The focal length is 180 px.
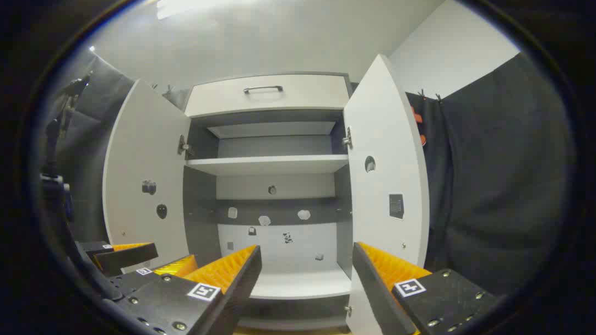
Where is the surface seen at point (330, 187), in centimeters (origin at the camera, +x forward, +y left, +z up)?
(71.9, -13.7, -9.4)

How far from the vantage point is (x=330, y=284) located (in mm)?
460

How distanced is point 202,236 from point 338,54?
1.94 meters

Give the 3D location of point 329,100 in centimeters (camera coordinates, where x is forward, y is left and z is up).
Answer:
(46.3, -8.8, 21.6)

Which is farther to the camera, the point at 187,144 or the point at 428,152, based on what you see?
the point at 428,152

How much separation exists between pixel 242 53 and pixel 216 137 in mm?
1226

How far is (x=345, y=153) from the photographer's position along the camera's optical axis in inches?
19.89

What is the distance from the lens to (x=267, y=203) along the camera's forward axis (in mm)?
697

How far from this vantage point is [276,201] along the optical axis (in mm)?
700

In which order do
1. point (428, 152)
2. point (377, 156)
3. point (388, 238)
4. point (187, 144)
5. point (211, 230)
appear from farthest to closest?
point (428, 152)
point (211, 230)
point (187, 144)
point (377, 156)
point (388, 238)

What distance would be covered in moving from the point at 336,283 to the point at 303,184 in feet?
1.50

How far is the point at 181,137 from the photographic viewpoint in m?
0.41

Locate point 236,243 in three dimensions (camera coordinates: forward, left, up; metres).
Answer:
(0.653, 0.268, -0.367)

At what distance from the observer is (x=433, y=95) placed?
91.5 centimetres

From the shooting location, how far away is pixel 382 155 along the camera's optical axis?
270mm

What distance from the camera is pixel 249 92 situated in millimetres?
463

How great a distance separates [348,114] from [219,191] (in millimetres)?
606

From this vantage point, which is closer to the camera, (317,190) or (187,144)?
(187,144)

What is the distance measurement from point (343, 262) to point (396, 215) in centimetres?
45.1

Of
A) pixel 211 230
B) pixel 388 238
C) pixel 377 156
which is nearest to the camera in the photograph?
pixel 388 238

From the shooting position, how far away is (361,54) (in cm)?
140.0

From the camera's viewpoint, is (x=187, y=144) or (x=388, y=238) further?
(x=187, y=144)

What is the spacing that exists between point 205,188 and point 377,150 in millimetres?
583
